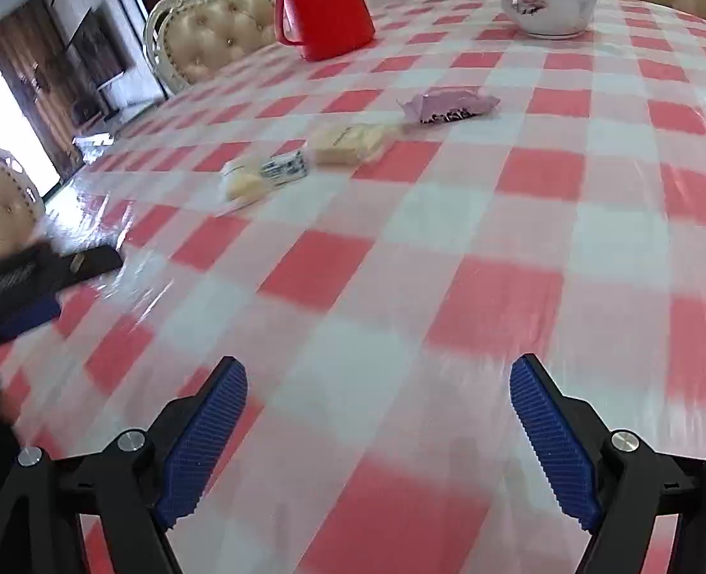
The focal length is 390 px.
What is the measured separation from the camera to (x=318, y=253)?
245 millimetres

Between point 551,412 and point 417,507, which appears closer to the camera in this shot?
point 551,412

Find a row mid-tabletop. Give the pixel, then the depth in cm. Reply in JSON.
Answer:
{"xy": [601, 230], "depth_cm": 18.4}

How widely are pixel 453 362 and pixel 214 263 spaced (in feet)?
0.614

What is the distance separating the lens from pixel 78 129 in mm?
3822

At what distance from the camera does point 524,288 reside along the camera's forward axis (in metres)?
0.179

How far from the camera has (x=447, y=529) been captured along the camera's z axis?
4.77 inches

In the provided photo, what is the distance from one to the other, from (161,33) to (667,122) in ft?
4.612

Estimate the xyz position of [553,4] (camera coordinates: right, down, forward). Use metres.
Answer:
(0.239, -0.340, 0.339)

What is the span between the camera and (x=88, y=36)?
101.32 inches

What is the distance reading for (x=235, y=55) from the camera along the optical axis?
114.2cm

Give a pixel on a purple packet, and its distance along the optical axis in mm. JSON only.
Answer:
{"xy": [447, 105], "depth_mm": 298}

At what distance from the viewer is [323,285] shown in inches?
8.85

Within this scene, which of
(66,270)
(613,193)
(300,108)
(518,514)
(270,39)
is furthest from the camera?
(270,39)

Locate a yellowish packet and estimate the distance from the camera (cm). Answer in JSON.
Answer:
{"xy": [349, 141], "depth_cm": 29.9}

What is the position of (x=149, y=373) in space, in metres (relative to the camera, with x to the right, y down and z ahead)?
(-0.129, 0.056, 0.221)

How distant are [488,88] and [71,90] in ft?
18.186

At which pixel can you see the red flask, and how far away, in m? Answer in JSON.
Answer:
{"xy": [321, 6], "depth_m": 0.503}

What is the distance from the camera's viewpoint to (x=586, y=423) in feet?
0.259

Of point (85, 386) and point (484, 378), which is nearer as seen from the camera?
point (484, 378)

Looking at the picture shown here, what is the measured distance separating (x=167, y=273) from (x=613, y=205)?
1.039ft
